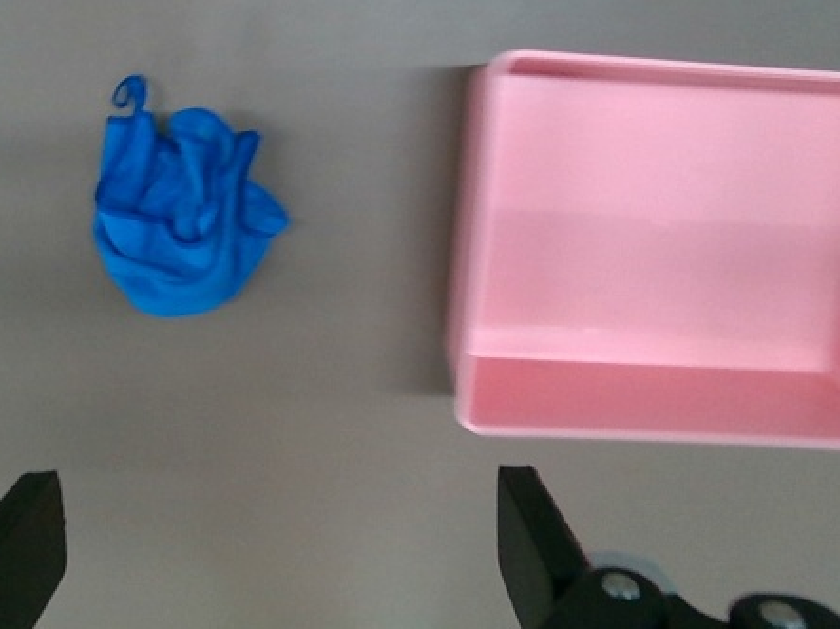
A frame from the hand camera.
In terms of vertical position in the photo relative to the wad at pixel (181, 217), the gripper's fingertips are further down.
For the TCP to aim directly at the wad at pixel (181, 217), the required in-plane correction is 0.09 meters left and 0.02 meters up.
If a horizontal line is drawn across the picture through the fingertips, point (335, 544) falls below it.
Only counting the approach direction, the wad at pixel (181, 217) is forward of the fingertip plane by 0.34 meters.
